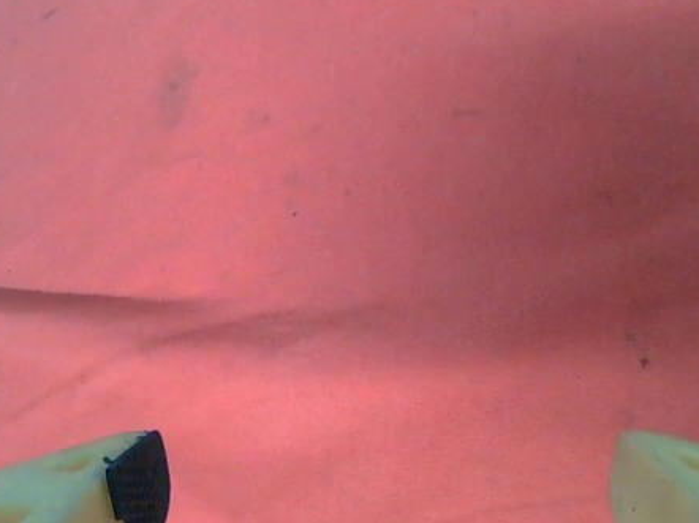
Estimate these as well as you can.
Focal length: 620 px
As the crow flies, the surface at (418, 417) to the surface at (30, 324) is 7.5 inches.
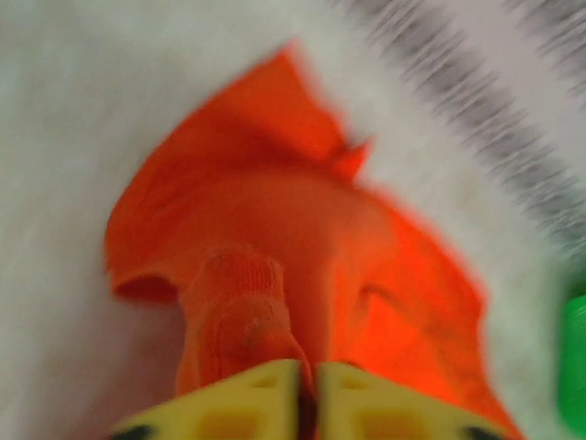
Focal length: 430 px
As the crow flies, the surface at (558, 426) to the surface at (40, 352) is 23.9 inches.
